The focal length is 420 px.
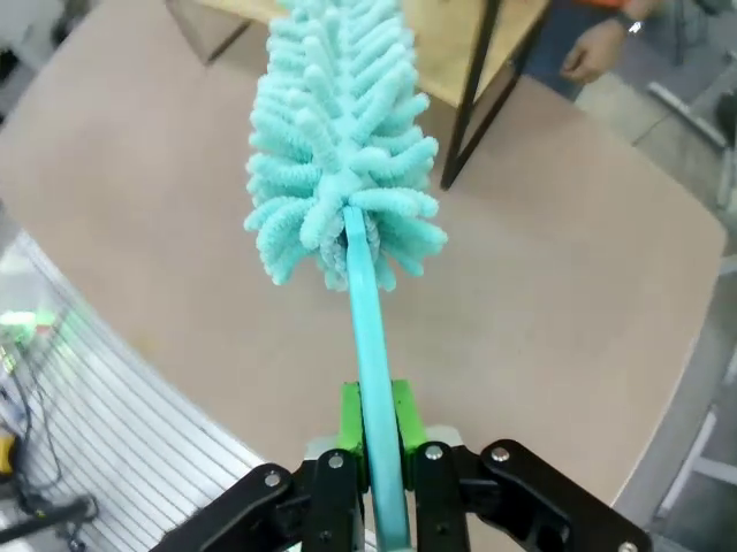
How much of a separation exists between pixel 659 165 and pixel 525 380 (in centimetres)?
150.6

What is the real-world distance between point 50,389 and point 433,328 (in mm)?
709

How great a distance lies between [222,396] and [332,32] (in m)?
0.401

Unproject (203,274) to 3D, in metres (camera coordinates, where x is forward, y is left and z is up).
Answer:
(0.471, 0.199, 0.013)

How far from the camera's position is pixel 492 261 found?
45.5 cm

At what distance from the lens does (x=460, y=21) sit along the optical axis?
33.1cm

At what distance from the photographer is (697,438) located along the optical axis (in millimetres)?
1205

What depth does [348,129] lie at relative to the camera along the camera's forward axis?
154 millimetres

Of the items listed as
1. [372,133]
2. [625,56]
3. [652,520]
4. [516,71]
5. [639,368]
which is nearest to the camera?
[372,133]

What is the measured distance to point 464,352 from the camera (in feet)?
1.442

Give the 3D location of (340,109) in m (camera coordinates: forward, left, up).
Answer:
(0.155, 0.011, 0.070)

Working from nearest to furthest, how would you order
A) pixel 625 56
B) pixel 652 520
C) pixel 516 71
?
pixel 516 71, pixel 652 520, pixel 625 56

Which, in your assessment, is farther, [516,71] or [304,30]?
[516,71]

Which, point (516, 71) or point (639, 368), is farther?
point (516, 71)

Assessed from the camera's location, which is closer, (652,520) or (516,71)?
(516,71)

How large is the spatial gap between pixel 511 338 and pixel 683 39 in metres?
2.269

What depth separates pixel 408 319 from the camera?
1.473 ft

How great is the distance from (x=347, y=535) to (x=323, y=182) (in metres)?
0.118

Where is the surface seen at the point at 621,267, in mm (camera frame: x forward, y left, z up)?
(445, -311, 21)

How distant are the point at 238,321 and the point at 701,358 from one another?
67.64 inches

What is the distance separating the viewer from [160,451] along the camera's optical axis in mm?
576

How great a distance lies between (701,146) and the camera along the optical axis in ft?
4.501

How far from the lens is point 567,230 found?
45.6 cm
